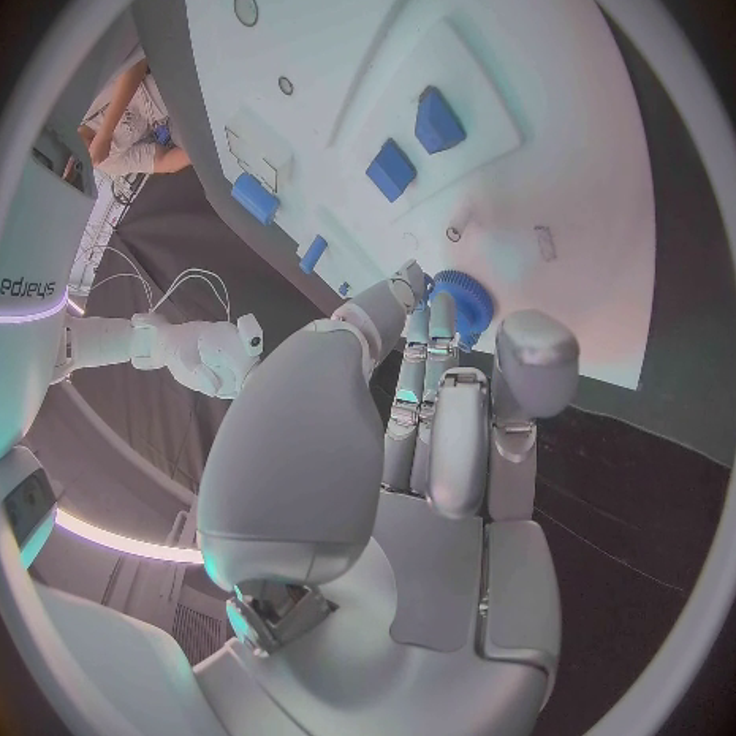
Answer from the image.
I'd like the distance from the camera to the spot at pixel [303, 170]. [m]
0.165 metres
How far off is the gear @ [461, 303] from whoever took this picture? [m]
0.165 metres
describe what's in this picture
A silver robot hand reaches toward a blue gear at the edge of a white table with other blue pieces on it, with another white robot hand and part of a person off to the left.
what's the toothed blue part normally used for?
It's a gear, normally used to pass rotation and torque to another meshing part.
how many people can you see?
One, partly in view
